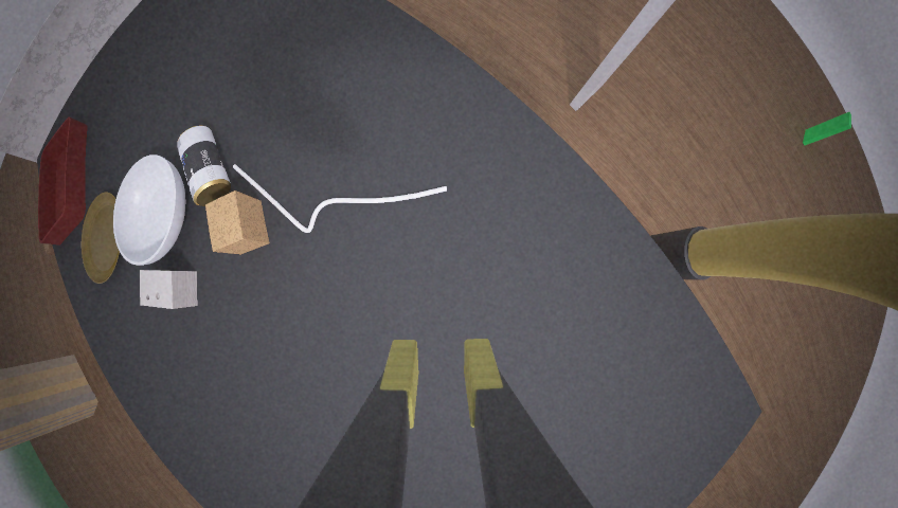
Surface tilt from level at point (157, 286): 0 degrees
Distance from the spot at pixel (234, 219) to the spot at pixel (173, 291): 6.6 inches
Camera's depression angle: 87 degrees
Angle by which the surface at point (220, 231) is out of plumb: 90 degrees
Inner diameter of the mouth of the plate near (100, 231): 7.4 inches
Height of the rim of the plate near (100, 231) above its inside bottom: 0.6 inches
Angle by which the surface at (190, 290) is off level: 90 degrees
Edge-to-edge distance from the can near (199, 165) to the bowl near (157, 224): 0.5 inches
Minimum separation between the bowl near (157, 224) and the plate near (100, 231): 1.5 inches
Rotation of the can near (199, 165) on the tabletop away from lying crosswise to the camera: 58 degrees
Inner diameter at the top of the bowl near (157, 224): 6.9 inches
